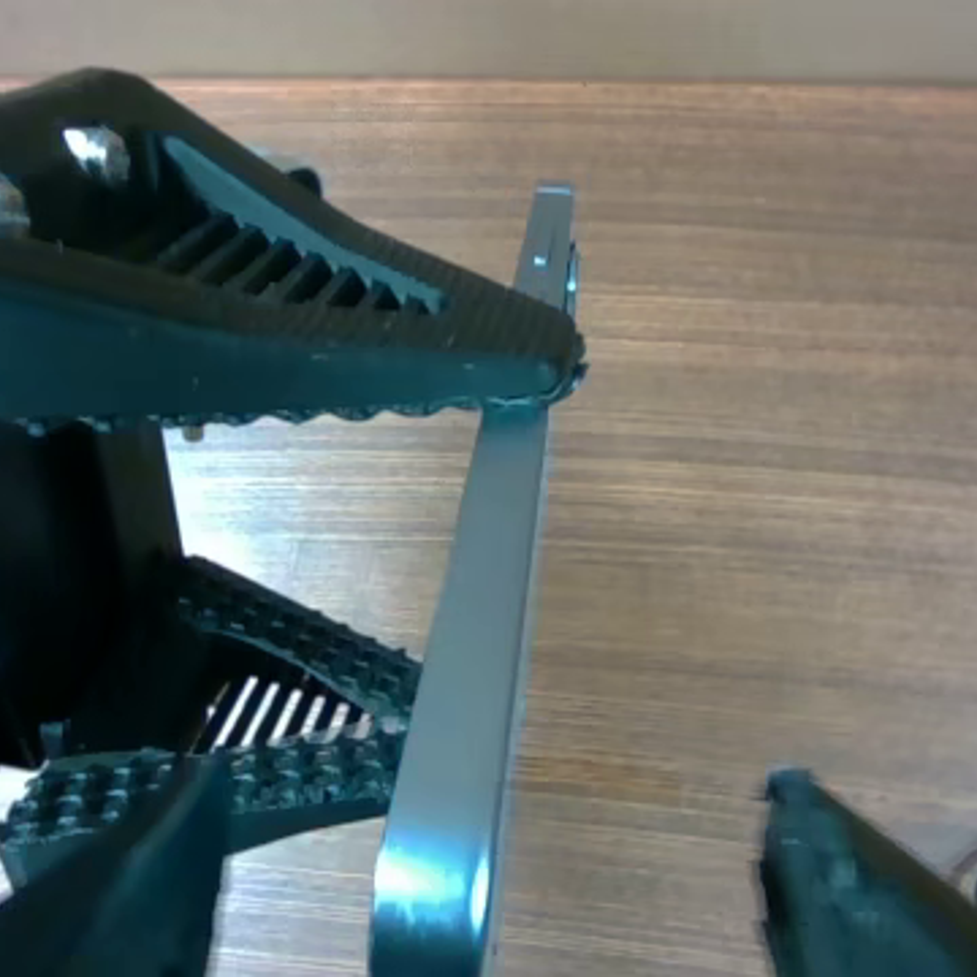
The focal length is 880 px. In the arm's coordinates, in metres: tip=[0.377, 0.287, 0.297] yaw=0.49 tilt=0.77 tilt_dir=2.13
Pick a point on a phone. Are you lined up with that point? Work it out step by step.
Phone: at (484, 587)
Going straight down, the gripper lands at: (494, 809)
Offset right in the picture ≈ 0.000 m
Offset up in the picture ≈ 0.023 m
Picture right, in the arm's axes = (cos(yaw), sin(yaw)) = (cos(0.49), sin(0.49)) = (0.882, 0.471)
Picture up, in the arm's axes = (-sin(yaw), cos(yaw)) = (-0.471, 0.882)
Move = offset right × picture right + offset up × picture up = 0.000 × (0.882, 0.471) + 0.023 × (-0.471, 0.882) = (-0.011, 0.020) m
Goal = tip + move = (0.377, 0.287) + (-0.011, 0.020) = (0.366, 0.307) m
Distance to move = √((-0.011)² + 0.020²) = 0.023 m
Lined up (within 0.02 m)? 0.023 ≥ 0.02, so no
